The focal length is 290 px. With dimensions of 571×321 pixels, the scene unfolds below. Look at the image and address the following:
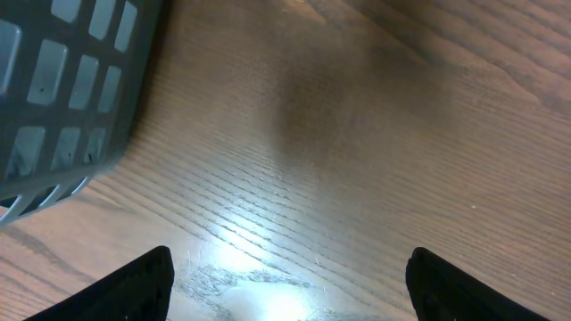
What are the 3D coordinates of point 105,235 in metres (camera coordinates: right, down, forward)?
(-0.142, 0.058, 0.223)

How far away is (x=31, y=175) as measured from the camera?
0.415ft

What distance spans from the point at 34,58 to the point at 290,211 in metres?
0.164

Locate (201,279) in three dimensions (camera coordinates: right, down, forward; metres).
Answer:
(-0.066, 0.091, 0.222)

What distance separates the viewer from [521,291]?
209 mm

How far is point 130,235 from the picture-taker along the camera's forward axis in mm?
222

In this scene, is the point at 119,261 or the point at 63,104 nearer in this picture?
the point at 63,104

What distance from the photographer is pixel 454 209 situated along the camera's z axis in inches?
8.20

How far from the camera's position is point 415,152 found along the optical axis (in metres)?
0.207

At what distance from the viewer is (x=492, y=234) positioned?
20.8 centimetres

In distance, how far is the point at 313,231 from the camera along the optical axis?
0.215 m

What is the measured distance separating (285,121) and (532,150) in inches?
6.92

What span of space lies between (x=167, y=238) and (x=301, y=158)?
119mm

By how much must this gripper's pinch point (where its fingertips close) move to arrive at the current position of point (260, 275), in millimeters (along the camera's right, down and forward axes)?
(-19, 53, 124)

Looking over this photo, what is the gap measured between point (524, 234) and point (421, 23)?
0.168 metres

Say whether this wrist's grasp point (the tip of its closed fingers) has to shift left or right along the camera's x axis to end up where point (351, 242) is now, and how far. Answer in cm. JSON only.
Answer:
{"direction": "right", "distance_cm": 4.8}

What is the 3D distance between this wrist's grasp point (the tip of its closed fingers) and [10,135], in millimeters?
114

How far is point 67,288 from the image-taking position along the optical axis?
22.8cm

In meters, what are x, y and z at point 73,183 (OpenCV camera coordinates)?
(-0.121, 0.013, 0.162)

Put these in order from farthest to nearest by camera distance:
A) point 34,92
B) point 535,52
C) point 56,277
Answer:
1. point 56,277
2. point 535,52
3. point 34,92

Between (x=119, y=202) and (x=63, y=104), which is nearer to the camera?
(x=63, y=104)

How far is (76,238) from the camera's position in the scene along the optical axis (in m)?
0.225

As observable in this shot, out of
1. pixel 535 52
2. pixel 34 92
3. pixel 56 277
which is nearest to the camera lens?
pixel 34 92

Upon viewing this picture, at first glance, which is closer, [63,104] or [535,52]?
[63,104]

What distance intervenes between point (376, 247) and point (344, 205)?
3.9 cm

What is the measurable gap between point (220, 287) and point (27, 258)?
15.7cm

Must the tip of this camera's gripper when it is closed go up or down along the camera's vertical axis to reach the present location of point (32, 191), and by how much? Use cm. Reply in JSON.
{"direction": "up", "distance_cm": 2.0}
